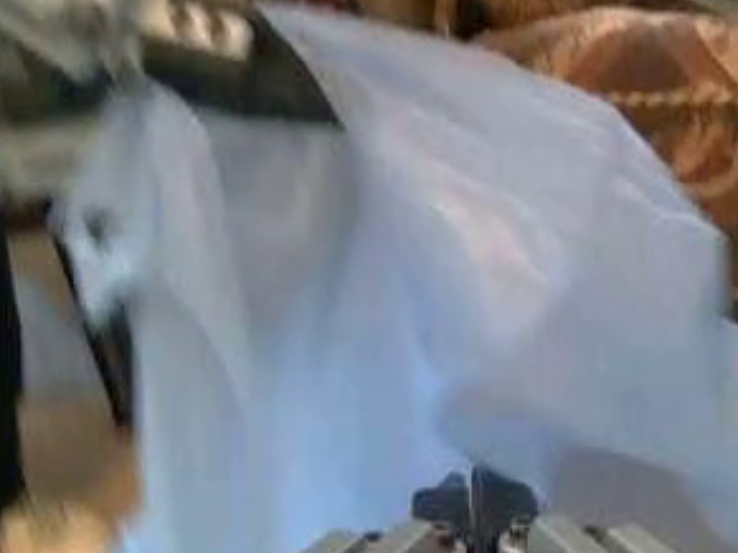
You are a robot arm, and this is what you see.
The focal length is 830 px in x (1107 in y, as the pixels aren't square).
- How far away from the viewer does pixel (x=318, y=84) sit, in meters? No need to be exact. Format: JSON
- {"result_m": 0.24}
- Which is closer to the camera if you compare pixel (x=257, y=100) and pixel (x=556, y=62)? Format: JSON
- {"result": "pixel (x=257, y=100)"}
- Let me know the depth of pixel (x=1, y=361). Use meters. No need to be exact. Format: JSON
- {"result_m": 1.03}
